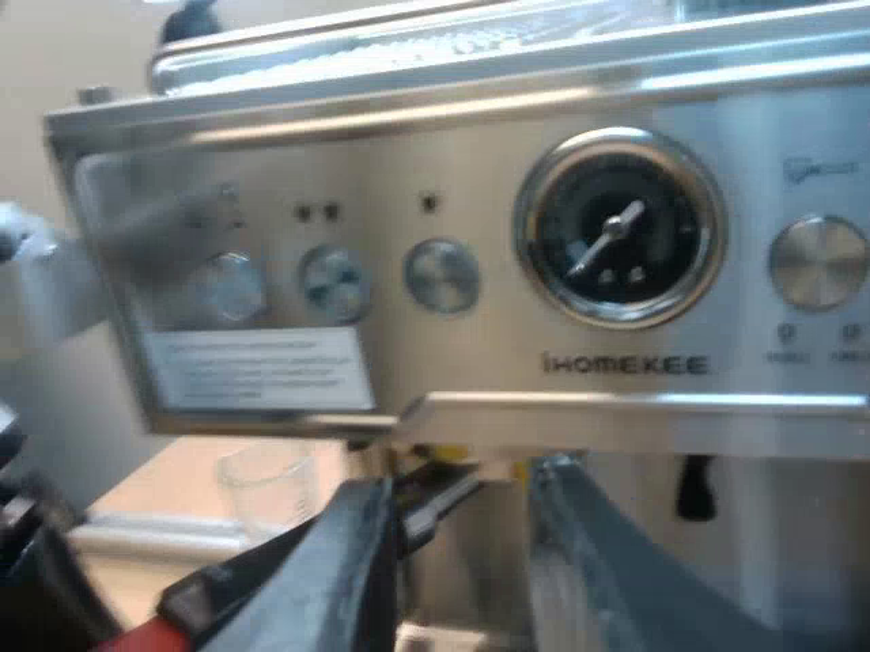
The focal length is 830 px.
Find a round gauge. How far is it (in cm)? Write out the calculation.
Position in the image: (620, 223)
Edge pixels: (547, 154), (692, 299)
Span in the image = √((692 − 547)² + (299 − 154)²) = 205 px
Physical span ≈ 4.8 cm
Depth = focal length × physical span ÷ span in the image = 830 × 4.8 ÷ 205 = 19.4 cm
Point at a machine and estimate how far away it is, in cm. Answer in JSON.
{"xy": [487, 234], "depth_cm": 20.4}
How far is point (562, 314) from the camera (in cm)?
20.5
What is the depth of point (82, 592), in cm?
22.9
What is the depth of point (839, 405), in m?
0.19
